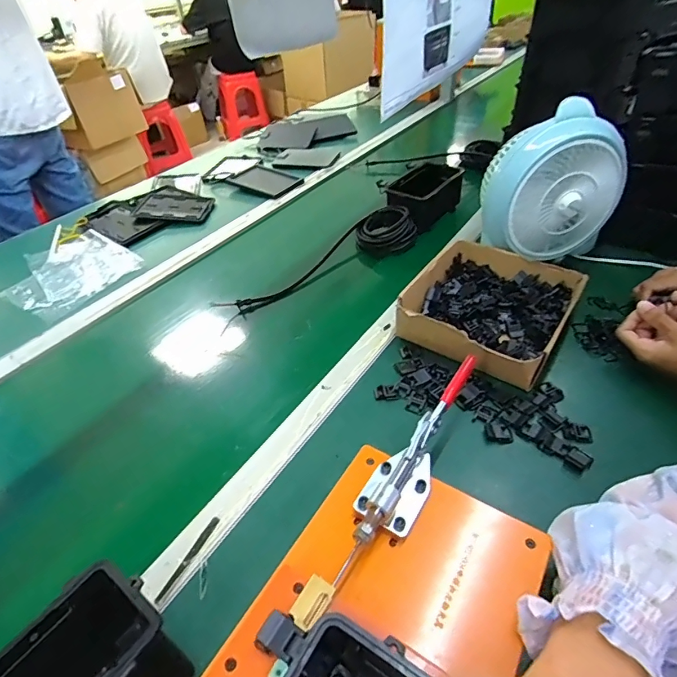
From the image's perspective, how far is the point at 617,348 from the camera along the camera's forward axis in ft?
2.01

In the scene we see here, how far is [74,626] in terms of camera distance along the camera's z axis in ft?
1.46

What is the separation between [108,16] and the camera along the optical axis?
224.3 cm

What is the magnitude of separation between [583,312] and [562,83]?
14.87 inches

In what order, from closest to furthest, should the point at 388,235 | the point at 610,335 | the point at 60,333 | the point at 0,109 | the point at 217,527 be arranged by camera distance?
1. the point at 217,527
2. the point at 610,335
3. the point at 60,333
4. the point at 388,235
5. the point at 0,109

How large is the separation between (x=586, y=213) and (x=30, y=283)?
96.9 centimetres

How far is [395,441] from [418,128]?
1.33 meters

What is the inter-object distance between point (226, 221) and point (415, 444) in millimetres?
765

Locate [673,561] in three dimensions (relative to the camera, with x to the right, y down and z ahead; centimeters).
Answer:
(21.1, 14.1, 28.2)

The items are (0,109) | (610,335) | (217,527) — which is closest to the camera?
(217,527)

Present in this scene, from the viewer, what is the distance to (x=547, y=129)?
64.0 cm

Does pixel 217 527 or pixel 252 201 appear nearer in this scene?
pixel 217 527

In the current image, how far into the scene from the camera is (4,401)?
1.45 metres

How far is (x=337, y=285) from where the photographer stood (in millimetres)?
954

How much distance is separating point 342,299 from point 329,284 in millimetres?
48

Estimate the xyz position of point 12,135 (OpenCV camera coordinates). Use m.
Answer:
(-0.963, -0.600, 1.321)

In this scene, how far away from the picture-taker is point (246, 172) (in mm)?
1126

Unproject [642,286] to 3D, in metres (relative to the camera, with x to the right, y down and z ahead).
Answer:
(0.434, -0.074, 0.638)

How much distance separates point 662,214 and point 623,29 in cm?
29.8

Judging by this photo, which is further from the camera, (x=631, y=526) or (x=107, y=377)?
(x=107, y=377)

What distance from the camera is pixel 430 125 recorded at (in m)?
1.56

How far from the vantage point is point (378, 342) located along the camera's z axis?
66.3 cm

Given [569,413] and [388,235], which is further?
[388,235]
